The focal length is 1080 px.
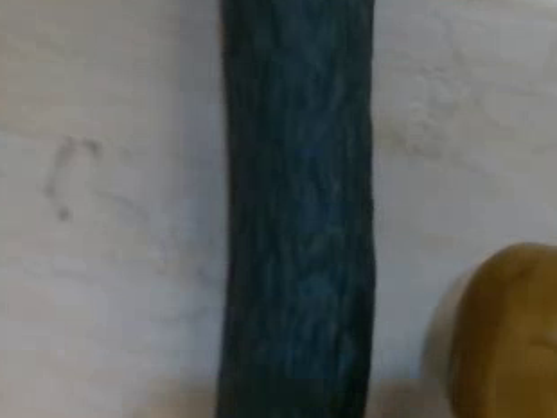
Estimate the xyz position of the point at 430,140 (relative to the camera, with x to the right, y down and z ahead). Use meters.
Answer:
(0.040, -0.018, 0.284)

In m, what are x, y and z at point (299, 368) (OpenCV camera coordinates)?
(0.004, 0.035, 0.238)

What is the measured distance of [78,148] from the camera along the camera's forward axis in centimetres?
29.7

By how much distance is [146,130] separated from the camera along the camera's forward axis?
0.968 ft

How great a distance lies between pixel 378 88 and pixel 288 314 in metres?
0.08

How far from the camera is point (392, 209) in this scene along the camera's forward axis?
28.1 centimetres

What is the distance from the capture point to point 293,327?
240mm

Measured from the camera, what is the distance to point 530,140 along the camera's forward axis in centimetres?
28.0

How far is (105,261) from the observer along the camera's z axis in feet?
0.95

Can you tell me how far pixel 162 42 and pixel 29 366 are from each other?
93 millimetres

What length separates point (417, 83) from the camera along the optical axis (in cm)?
28.7

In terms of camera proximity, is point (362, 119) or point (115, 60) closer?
point (362, 119)

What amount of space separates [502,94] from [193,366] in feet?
0.35

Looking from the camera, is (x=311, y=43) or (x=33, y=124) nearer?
(x=311, y=43)

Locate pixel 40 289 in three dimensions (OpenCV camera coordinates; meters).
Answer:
(-0.062, 0.021, 0.290)

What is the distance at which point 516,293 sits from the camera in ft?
0.76

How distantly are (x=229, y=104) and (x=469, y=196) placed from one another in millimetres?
67

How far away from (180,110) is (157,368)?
6.9 cm

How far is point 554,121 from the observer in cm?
28.0

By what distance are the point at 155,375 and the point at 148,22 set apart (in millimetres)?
95
